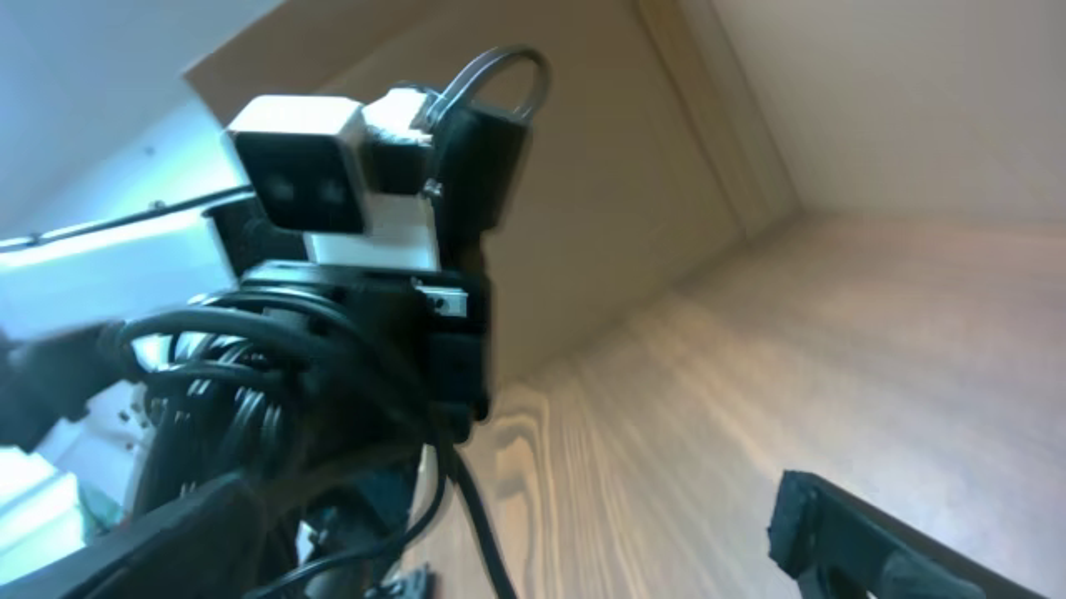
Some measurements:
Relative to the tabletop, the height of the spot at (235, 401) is 32.8 centimeters.
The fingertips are 29.5 centimeters off the tabletop.
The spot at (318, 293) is 34.0 centimeters above the tabletop.
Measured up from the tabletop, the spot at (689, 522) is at 0.0 centimeters.
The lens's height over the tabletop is 34.7 centimeters.
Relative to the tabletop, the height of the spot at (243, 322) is 34.6 centimeters.
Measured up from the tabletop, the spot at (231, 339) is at 34.4 centimeters.
